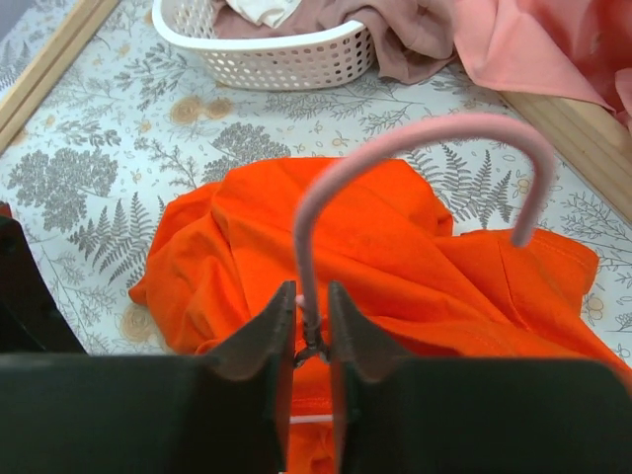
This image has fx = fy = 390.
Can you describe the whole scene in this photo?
A crumpled piece of bright orange fabric lies on a pale surface printed with grey ferns and plants. A white plastic container holding cloth sits beyond it, with pinkish fabric and wooden strips nearby. Close to the camera there are dark gripper parts and a curved pink hook shape.
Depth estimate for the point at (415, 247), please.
10.4 in.
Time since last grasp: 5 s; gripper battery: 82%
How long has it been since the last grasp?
It has been 5 seconds since the last grasp.
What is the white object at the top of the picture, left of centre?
A plastic basket
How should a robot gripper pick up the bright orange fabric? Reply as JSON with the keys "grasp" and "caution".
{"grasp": "Pinch a raised fold of the cloth between the fingers and lift slowly", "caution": "Avoid snagging or dragging the fabric on nearby items"}
